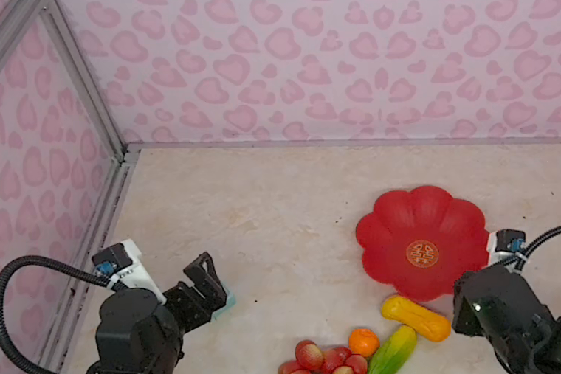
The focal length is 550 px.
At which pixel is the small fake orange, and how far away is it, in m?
(363, 341), 0.891 m
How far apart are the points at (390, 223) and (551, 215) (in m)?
0.329
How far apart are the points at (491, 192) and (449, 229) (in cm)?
13.9
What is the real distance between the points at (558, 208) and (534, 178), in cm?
8.8
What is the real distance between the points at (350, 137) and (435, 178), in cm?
22.0
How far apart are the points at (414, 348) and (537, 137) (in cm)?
61.2
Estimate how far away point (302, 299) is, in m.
0.995
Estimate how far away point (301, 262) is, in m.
1.043
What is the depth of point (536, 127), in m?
1.247
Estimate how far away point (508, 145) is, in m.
1.241
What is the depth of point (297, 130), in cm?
125.0
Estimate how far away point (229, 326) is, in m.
0.958
